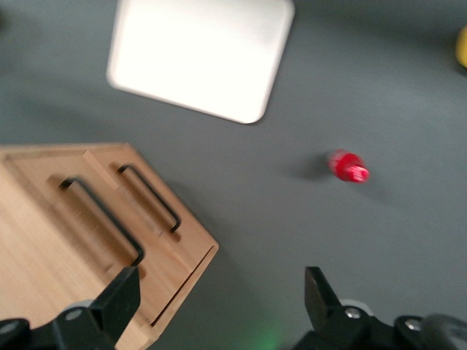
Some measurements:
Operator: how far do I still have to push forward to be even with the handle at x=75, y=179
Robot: Close to 28.4 cm.
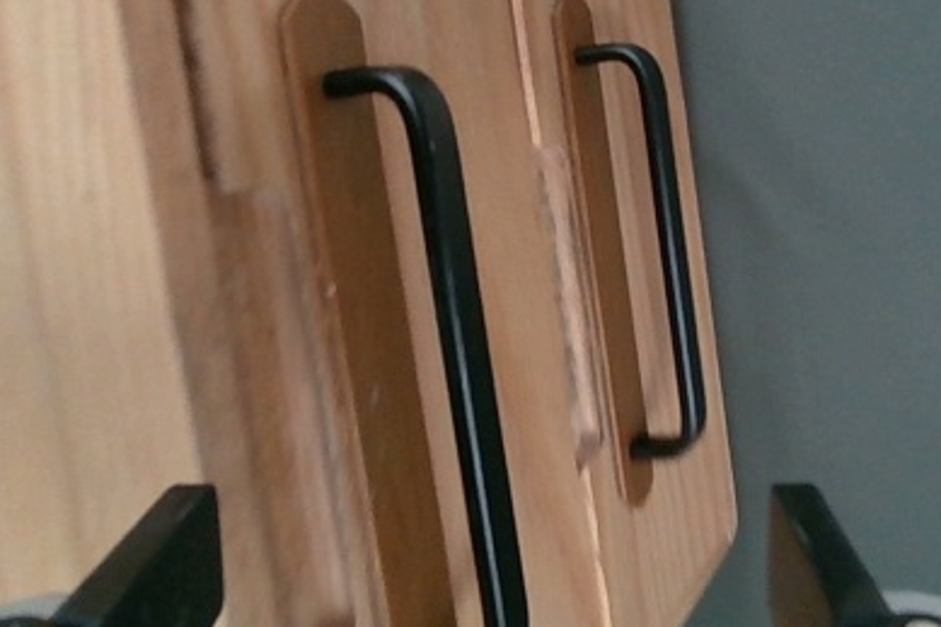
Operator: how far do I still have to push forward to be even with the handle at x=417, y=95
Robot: Close to 8.1 cm.
